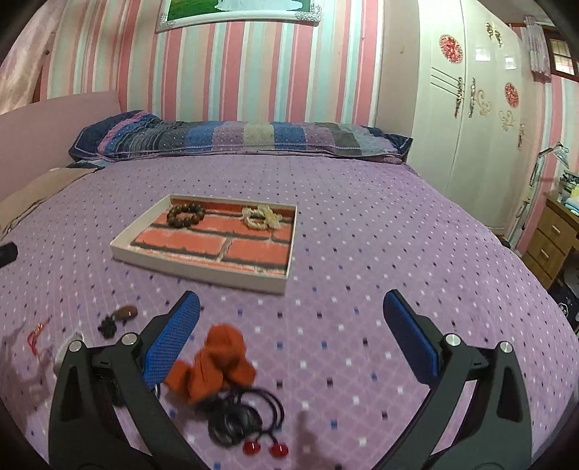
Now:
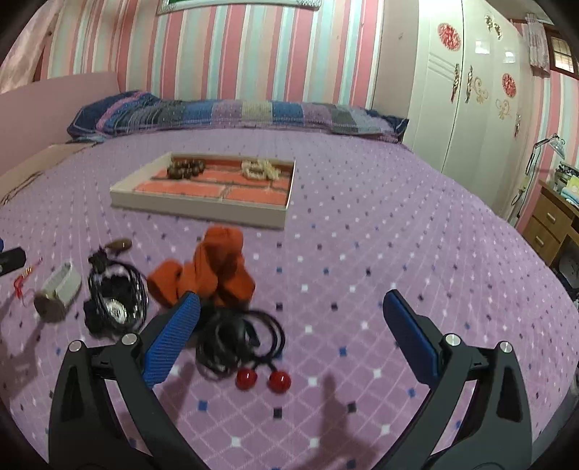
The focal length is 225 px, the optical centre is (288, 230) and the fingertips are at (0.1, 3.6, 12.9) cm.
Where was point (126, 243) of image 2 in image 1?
[132, 311]
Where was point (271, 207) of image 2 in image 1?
[272, 274]
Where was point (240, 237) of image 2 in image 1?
[240, 341]
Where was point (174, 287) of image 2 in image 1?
[186, 387]
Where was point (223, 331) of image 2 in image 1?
[230, 417]
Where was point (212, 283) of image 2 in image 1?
[218, 382]
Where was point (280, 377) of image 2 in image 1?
[279, 448]
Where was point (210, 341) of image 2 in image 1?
[220, 425]
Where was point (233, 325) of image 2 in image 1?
[238, 413]
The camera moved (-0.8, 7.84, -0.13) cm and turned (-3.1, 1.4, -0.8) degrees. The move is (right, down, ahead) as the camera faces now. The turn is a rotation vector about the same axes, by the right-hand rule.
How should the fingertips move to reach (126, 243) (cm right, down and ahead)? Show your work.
Same point in image 1: (132, 311)
Lens distortion: too large to triangulate
Estimated depth ≈ 23.7 cm
Right of the camera ≈ -21.2 cm
Down from the camera ≈ 1.6 cm
From the fingertips = (right, down, depth) - fingertips = (-21.2, 1.6, 23.7) - (0.1, 3.6, 12.9) = (-21.3, -2.0, 10.8) cm
If I closed now, would that point be between the fingertips? no
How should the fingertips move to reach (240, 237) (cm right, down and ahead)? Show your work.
Same point in image 1: (240, 341)
Lens distortion: too large to triangulate
Estimated depth ≈ 17.3 cm
Right of the camera = (x - centre x) * depth / focal length = (240 - 288) * 17.3 / 225 = -3.7 cm
Down from the camera = (y - centre y) * depth / focal length = (237 - 230) * 17.3 / 225 = 0.5 cm
From the fingertips = (right, down, depth) - fingertips = (-3.7, 0.5, 17.3) - (0.1, 3.6, 12.9) = (-3.8, -3.1, 4.4) cm
If I closed now, would that point be between the fingertips? no
